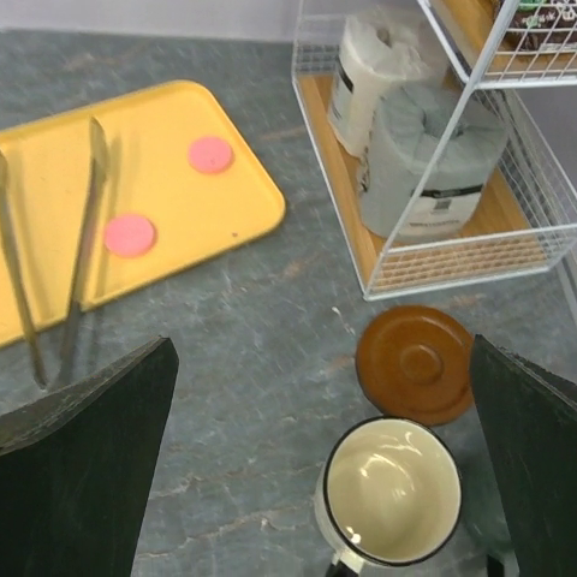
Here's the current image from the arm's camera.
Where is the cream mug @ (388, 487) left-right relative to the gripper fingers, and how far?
About 50 mm to the right.
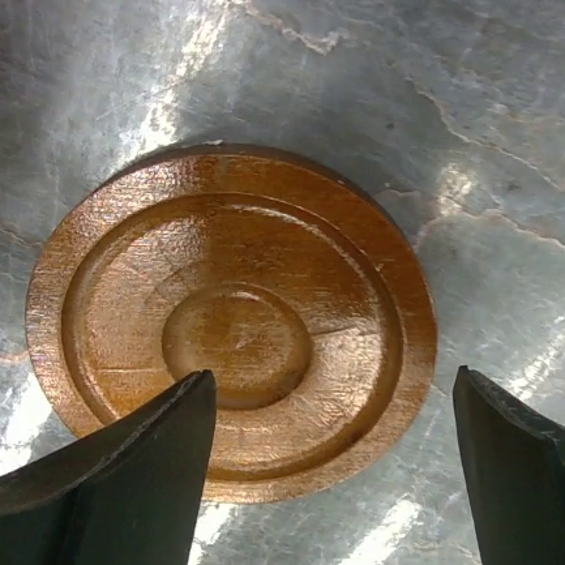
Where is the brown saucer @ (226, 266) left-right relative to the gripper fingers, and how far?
About 27 mm to the left.
